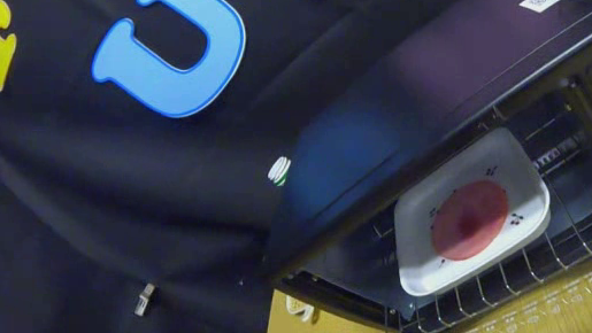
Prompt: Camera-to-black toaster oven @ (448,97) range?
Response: 20.0 centimeters

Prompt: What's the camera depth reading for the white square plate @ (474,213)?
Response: 27.7 centimeters

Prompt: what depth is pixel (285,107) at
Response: 74.3 centimeters

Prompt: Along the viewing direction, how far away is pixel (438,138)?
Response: 18.3 centimeters

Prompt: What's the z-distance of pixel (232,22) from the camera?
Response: 67.1 centimeters

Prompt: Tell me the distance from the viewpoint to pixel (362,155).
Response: 24.9 centimeters

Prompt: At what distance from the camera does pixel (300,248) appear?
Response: 25.3 centimeters

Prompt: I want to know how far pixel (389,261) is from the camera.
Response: 35.9 centimeters

